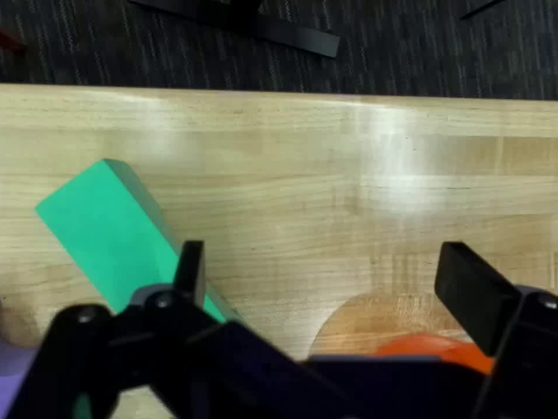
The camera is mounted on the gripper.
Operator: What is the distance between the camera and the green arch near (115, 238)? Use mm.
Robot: 177 millimeters
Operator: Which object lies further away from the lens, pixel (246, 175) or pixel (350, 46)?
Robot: pixel (350, 46)
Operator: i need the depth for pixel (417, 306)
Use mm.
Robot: 299 millimeters
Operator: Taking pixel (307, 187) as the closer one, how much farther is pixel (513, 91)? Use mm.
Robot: 1165 millimeters
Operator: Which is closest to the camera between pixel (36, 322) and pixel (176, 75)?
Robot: pixel (36, 322)
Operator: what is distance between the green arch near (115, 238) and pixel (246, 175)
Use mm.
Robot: 106 millimeters
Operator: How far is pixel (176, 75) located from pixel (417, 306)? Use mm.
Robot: 1033 millimeters
